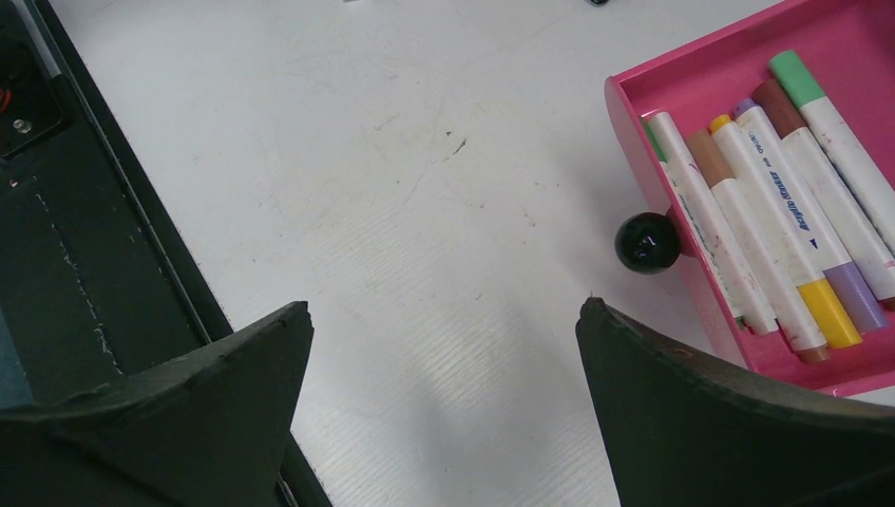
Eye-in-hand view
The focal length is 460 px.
quick one: does the black knob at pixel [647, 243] move right or left to get to the teal cap at pixel [791, 71]?
Answer: Right.
With an aperture of 10 mm, is the gripper too narrow for the black knob? Yes or no?
Answer: Yes.
Horizontally speaking, does the pink drawer at pixel [691, 83] need to move left or right to be in the middle of the image?
Answer: Left.
Should the pink drawer at pixel [691, 83] go down or up in the frame in order to reach the black knob?
Answer: Down.
